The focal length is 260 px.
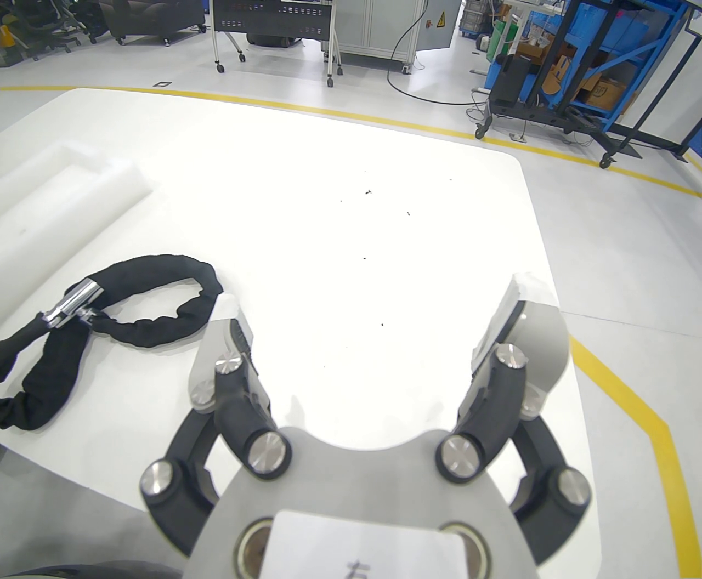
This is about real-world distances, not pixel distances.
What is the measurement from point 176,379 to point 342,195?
0.994ft

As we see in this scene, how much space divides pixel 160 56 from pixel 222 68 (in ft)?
3.096

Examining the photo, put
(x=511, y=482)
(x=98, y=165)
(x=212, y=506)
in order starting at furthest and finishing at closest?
(x=98, y=165), (x=511, y=482), (x=212, y=506)

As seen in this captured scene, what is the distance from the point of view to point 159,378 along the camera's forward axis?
8.83 inches

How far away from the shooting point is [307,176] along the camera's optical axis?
0.404m

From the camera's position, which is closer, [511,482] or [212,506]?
[212,506]

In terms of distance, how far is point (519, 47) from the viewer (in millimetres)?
1994

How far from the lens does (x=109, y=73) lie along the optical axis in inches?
86.75

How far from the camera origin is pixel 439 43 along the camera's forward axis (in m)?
2.847

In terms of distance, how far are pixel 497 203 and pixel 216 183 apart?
1.408 feet

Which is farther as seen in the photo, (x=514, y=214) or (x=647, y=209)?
(x=647, y=209)

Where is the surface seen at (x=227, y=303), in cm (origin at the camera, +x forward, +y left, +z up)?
(10.0, 5.2, -1.0)

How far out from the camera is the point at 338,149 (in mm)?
453

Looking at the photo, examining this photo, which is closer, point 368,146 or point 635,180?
point 368,146

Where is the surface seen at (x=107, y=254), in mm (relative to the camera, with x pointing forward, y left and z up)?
(291, 303, 26)

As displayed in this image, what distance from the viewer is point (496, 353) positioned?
79 mm

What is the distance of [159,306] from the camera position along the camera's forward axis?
262 mm

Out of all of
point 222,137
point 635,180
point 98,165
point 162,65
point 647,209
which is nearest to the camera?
point 98,165

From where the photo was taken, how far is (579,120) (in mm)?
1853

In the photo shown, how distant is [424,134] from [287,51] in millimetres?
2175

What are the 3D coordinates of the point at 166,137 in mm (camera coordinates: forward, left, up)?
(434, 342, 245)

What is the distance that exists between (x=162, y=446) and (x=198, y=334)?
3.81 inches

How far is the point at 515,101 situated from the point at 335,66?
1787 mm
